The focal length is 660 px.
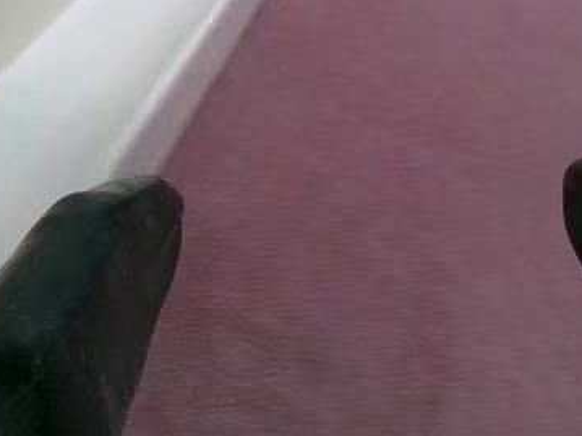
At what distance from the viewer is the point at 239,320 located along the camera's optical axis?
0.19m

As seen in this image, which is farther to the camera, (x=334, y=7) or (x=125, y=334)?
(x=334, y=7)

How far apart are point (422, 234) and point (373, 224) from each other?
1.9cm

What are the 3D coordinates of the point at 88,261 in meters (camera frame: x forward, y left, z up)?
(0.072, 0.022, -0.005)

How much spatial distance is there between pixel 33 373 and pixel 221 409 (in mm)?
114

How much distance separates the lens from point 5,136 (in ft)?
0.62

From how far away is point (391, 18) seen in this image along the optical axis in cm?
31.7

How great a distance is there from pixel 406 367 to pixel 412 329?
0.045ft

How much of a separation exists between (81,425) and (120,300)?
0.047ft

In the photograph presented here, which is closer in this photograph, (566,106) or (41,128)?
(41,128)

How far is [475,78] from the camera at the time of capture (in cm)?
30.6

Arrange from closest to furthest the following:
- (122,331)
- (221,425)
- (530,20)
(122,331) < (221,425) < (530,20)

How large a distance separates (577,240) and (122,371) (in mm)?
70

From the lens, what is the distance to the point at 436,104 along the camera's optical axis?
0.930ft

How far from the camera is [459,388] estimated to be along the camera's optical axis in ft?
0.65

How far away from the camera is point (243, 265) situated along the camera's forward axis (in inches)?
7.80

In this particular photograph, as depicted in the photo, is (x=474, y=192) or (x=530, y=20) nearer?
(x=474, y=192)

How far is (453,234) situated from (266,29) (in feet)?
0.39

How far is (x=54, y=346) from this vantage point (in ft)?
0.21

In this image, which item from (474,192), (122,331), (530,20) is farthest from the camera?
(530,20)

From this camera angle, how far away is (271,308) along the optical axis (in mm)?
192

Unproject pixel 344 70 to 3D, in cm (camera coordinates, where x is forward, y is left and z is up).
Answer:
(27.6, -2.3, 6.4)

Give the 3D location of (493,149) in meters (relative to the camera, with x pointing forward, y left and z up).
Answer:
(0.275, -0.087, 0.029)
